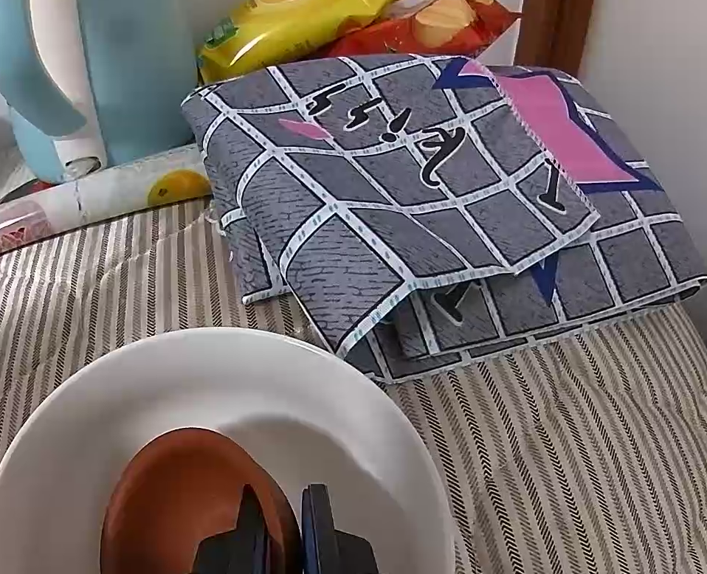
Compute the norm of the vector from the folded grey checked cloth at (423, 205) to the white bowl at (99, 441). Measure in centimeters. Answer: 16.2 cm
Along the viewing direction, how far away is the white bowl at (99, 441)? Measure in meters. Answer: 0.111 m
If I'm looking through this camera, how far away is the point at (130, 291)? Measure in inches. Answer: 8.4 in
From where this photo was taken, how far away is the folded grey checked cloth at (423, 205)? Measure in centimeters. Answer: 20.4 cm
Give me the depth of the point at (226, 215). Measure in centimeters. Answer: 21.0 cm
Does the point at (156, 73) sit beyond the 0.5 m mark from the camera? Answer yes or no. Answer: No
